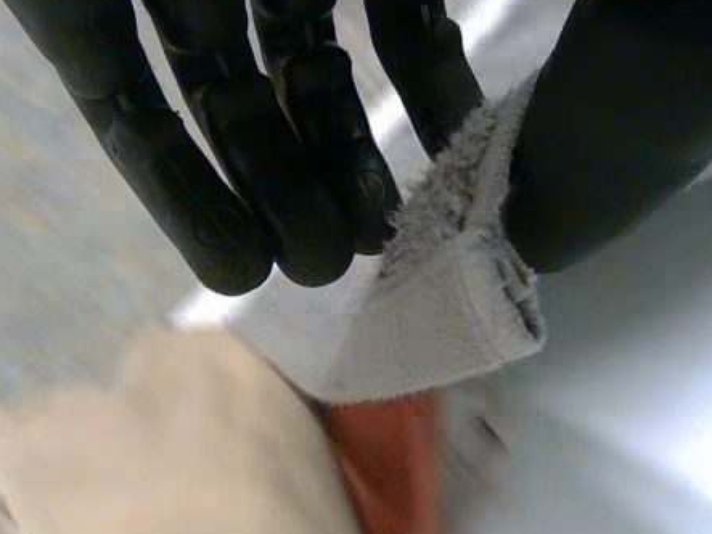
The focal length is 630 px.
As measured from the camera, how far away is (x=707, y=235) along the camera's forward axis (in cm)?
23.0

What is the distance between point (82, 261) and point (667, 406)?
0.502 metres

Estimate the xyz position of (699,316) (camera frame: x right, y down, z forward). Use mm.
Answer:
(120, 17, 214)

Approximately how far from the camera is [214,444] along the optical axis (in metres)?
0.229

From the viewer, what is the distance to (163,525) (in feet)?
0.668

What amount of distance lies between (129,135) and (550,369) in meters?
0.175

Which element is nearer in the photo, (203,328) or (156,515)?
(156,515)

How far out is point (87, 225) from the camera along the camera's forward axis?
1.837 feet

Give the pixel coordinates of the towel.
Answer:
[431,306]

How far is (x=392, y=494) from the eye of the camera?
0.225m

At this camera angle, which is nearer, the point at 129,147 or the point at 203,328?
the point at 129,147

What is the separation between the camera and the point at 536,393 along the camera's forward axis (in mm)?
231

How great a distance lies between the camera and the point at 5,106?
518 millimetres

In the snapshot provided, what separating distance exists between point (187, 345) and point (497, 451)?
0.172 m

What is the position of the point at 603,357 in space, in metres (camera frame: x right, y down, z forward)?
(0.091, 0.033, 0.225)

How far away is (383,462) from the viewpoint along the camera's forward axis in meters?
0.236

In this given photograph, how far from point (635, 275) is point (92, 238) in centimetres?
47.1

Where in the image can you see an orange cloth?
(391, 499)
